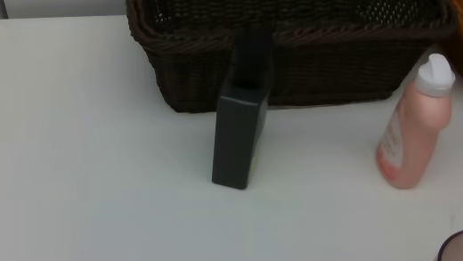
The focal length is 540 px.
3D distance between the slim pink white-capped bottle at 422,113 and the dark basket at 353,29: 3.9 inches
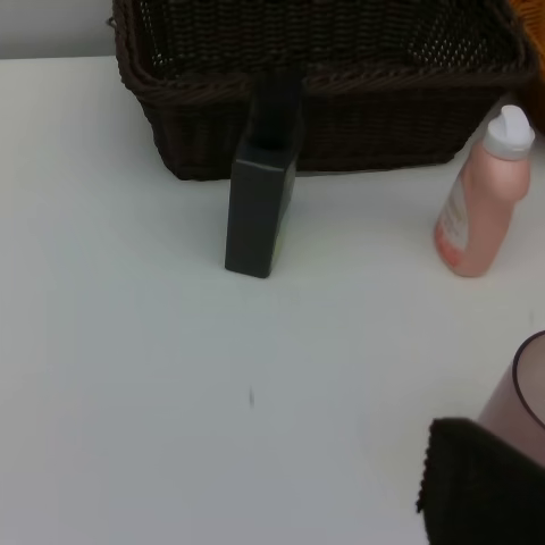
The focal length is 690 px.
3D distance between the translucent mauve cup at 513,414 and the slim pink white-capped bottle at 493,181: 6.3 inches
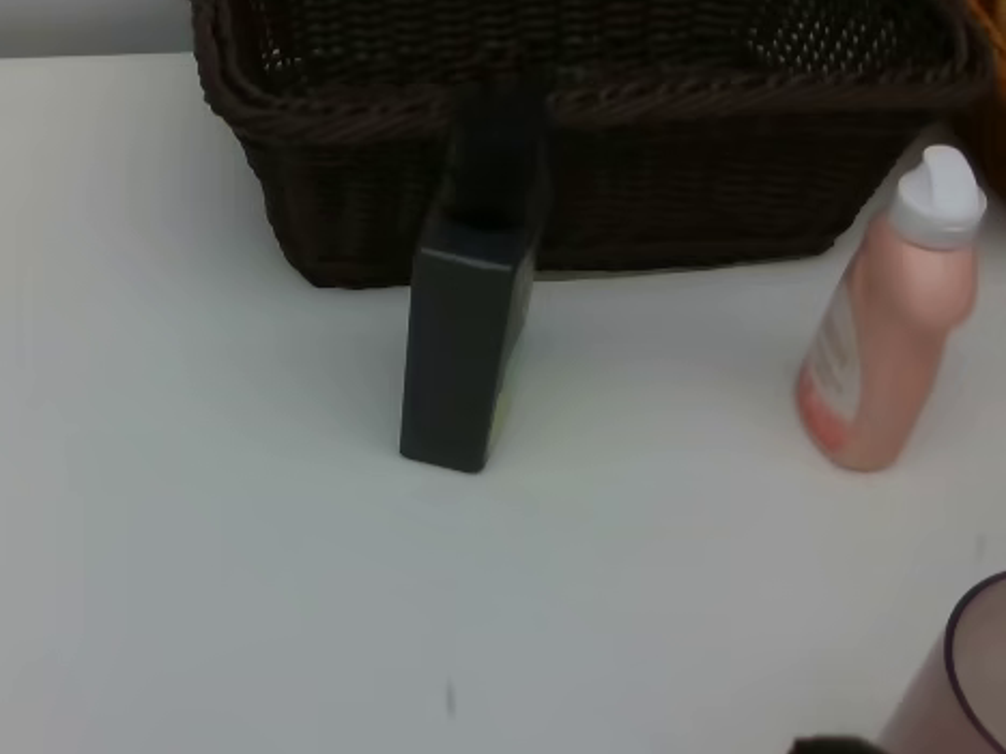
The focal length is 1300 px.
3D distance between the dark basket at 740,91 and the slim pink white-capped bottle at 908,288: 3.8 inches
